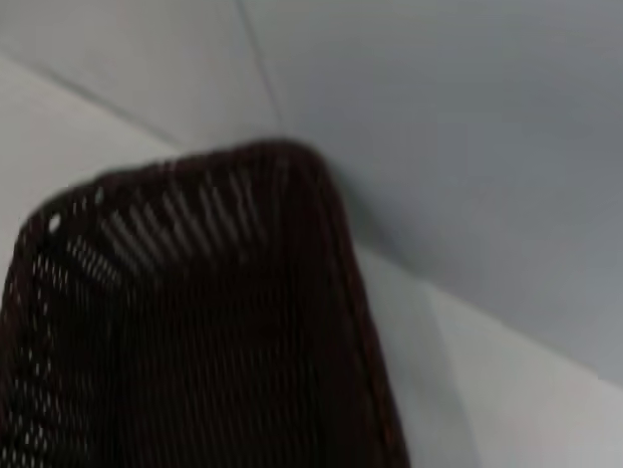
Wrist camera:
| nearest to cam (the point at <524, 369>|the point at <119, 352>) | The point at <524, 369>. |
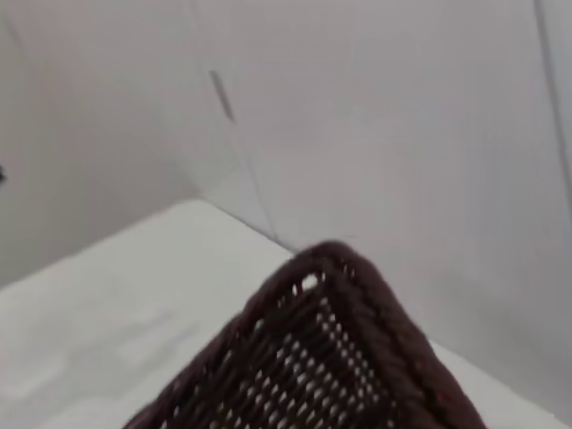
| nearest to cam (the point at <106, 370>|the point at <545, 349>) | The point at <545, 349>. |
